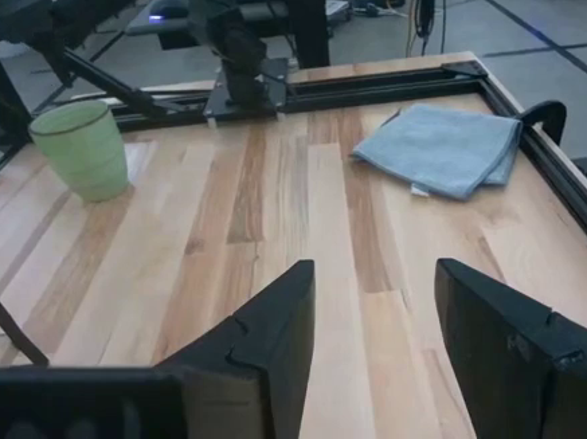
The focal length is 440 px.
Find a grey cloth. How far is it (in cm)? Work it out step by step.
Pixel: (443, 148)
Opposite edges: (365, 139), (512, 163)
Size in the image = √((512 − 365)² + (163 − 139)²) = 149 px
Actual size ≈ 18.0 cm
Distance from the camera = focal length × actual size ÷ size in the image = 440 × 18.0 ÷ 149 = 53.2 cm
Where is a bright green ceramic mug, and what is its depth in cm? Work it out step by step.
Pixel: (73, 130)
Opposite edges: (64, 106), (101, 200)
Size in the image = √((101 − 64)² + (200 − 106)²) = 101 px
Actual size ≈ 12.0 cm
Distance from the camera = focal length × actual size ÷ size in the image = 440 × 12.0 ÷ 101 = 52.3 cm
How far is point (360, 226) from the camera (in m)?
0.462
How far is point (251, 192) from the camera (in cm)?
53.0
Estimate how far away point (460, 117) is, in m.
0.581
